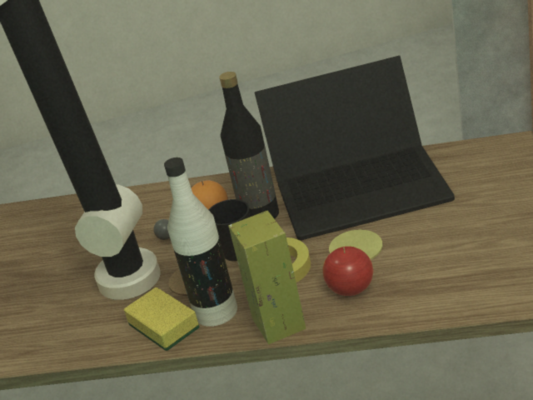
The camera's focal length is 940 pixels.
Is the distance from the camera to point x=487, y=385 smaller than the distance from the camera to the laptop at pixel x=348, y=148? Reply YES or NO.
NO

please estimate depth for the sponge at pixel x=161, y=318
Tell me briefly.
Close to 1.56 m.

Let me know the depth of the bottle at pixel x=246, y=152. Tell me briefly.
Looks like 1.71 m.

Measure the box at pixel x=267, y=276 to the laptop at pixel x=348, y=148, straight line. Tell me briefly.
roughly 0.52 m

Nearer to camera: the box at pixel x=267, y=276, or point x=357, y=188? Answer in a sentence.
The box at pixel x=267, y=276 is closest.

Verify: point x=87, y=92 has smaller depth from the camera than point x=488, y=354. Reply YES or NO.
NO

